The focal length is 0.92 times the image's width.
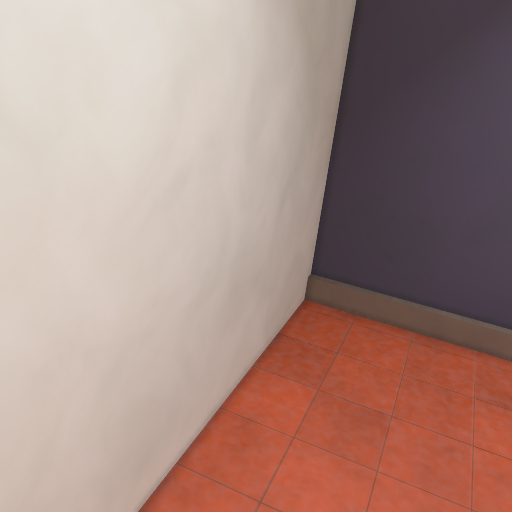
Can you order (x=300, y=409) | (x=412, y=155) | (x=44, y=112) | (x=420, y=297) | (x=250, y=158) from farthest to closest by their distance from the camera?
(x=420, y=297) > (x=412, y=155) > (x=300, y=409) > (x=250, y=158) > (x=44, y=112)

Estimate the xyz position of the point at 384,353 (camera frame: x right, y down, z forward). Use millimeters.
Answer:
(607, 461, 2244)

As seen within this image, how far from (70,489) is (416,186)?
1.881 meters

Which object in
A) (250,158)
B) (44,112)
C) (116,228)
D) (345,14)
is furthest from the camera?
(345,14)

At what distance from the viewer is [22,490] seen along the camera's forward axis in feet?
2.918

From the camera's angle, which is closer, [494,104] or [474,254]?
[494,104]

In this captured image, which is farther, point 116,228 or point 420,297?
point 420,297

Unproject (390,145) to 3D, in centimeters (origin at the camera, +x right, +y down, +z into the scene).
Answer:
(63.4, -52.1, 223.7)

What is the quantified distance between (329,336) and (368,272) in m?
0.418

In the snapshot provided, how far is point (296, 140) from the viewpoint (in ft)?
6.007

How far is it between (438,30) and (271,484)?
189.2cm

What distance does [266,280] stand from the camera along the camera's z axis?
6.338 feet

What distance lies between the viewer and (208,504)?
1.418 metres

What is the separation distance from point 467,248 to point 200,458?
1.538 m

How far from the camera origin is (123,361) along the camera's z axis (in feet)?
3.600

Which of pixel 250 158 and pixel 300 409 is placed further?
pixel 300 409

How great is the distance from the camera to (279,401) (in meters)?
1.863

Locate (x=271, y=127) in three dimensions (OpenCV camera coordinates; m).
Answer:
(0.051, -0.423, 1.564)

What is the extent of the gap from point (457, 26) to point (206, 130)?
1401 mm

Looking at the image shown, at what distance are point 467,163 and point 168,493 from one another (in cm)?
179.8

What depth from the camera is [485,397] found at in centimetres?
201.9

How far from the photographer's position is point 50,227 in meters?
0.787

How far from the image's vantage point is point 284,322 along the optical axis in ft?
7.793
